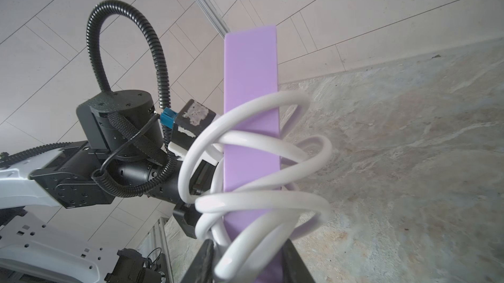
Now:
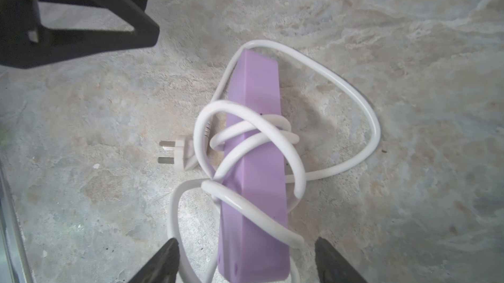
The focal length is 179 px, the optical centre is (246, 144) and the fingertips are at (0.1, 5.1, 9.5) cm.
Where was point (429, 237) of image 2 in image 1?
out of view
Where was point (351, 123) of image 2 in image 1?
[377, 215]
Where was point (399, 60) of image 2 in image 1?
[391, 172]
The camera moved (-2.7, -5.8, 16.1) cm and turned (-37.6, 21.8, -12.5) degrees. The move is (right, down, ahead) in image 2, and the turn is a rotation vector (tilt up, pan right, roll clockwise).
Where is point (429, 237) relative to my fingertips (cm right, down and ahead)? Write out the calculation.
Match in image 1: out of view, so can't triangulate
Depth by eye ~ 14.0 cm
Right of the camera ~ 14.4 cm
Down from the camera ~ 6.8 cm
From the fingertips = (right, down, depth) - fingertips = (14.4, 6.8, 14.0) - (0.1, 5.1, 9.5) = (14.3, 1.7, 4.5) cm
Would the fingertips close on that exact spot? no
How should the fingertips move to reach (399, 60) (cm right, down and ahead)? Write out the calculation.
Match in image 1: (391, 172)
Lens distortion: small
Corrected for the turn = (391, 172) rotated by (37.6, -21.8, 12.5) degrees = (310, 74)
Disparity in x = 310 - 399 = -89 px
Pixels from centre = 310 - 246 = 64 px
Depth = (focal length * move right - pixels from centre * move ahead) / disparity = (179 * (-2.7) - 64 * 16.1) / (-89) = (-483.3 - 1030.4) / (-89) = -1513.7 / (-89) = 17.0 cm
Right of the camera ~ 14.5 cm
Down from the camera ~ -7.5 cm
From the fingertips = (right, down, depth) - fingertips = (14.5, -7.5, 17.0) - (0.1, 5.1, 9.5) = (14.4, -12.6, 7.5) cm
Would the fingertips close on that exact spot? no
